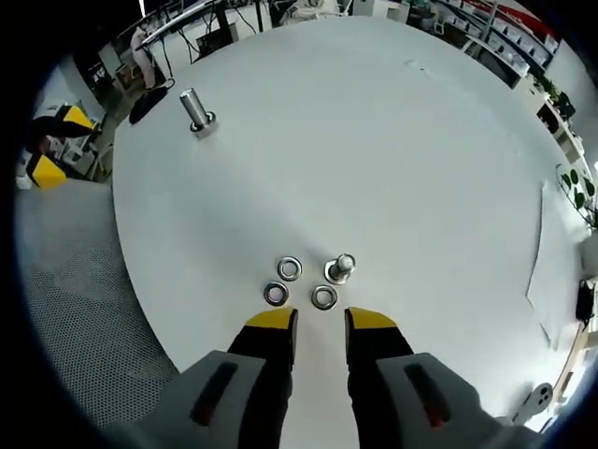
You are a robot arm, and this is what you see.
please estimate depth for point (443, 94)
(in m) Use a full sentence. In camera coordinates, point (443, 94) has a depth of 0.236m.
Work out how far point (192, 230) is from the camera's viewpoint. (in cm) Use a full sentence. In this image, the depth of point (192, 230) is roughly 16.4cm.
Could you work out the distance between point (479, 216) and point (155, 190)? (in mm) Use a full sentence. A straight line from point (479, 216) to point (155, 190) would be 378mm long.
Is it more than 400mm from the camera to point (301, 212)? No
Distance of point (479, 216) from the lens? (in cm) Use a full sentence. Looking through the camera, point (479, 216) is about 15.9cm away.
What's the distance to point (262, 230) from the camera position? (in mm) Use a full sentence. The depth of point (262, 230) is 162mm.
